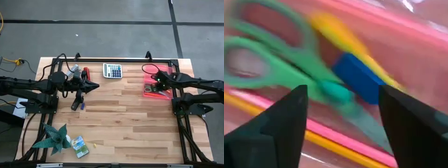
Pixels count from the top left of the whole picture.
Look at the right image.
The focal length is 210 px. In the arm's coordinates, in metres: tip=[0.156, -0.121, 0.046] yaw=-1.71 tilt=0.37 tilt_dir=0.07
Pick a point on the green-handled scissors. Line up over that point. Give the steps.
Green-handled scissors: at (267, 63)
Where the gripper would land: (345, 81)
Offset right in the picture ≈ -0.061 m
Offset up in the picture ≈ 0.014 m
Picture right, in the arm's axes = (cos(yaw), sin(yaw)) = (cos(-1.71), sin(-1.71)) = (-0.139, -0.990)
Picture up, in the arm's axes = (-sin(yaw), cos(yaw)) = (0.990, -0.139)
Move = offset right × picture right + offset up × picture up = -0.061 × (-0.139, -0.990) + 0.014 × (0.990, -0.139) = (0.022, 0.058) m
New position = tip + move = (0.156, -0.121) + (0.022, 0.058) = (0.178, -0.063) m
Distance to move = √(0.022² + 0.058²) = 0.062 m
Lined up to begin with (within 0.02 m)? 0.062 ≥ 0.02, so no
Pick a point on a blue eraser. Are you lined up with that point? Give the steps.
Blue eraser: at (359, 77)
Where the gripper would land: (345, 81)
Offset right in the picture ≈ 0.011 m
Offset up in the picture ≈ 0.004 m
Picture right, in the arm's axes = (cos(yaw), sin(yaw)) = (cos(-1.71), sin(-1.71)) = (-0.139, -0.990)
Picture up, in the arm's axes = (-sin(yaw), cos(yaw)) = (0.990, -0.139)
Move = offset right × picture right + offset up × picture up = 0.011 × (-0.139, -0.990) + 0.004 × (0.990, -0.139) = (0.002, -0.011) m
New position = tip + move = (0.156, -0.121) + (0.002, -0.011) = (0.158, -0.132) m
Distance to move = √(0.002² + (-0.011)²) = 0.011 m
Lined up (within 0.02 m)? 0.011 < 0.02, so yes
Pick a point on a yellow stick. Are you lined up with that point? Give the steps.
Yellow stick: at (337, 34)
Where the gripper would land: (345, 81)
Offset right in the picture ≈ -0.006 m
Offset up in the picture ≈ 0.037 m
Picture right, in the arm's axes = (cos(yaw), sin(yaw)) = (cos(-1.71), sin(-1.71)) = (-0.139, -0.990)
Picture up, in the arm's axes = (-sin(yaw), cos(yaw)) = (0.990, -0.139)
Move = offset right × picture right + offset up × picture up = -0.006 × (-0.139, -0.990) + 0.037 × (0.990, -0.139) = (0.037, 0.001) m
New position = tip + move = (0.156, -0.121) + (0.037, 0.001) = (0.193, -0.120) m
Distance to move = √(0.037² + 0.001²) = 0.037 m
Lined up (within 0.02 m)? 0.037 ≥ 0.02, so no
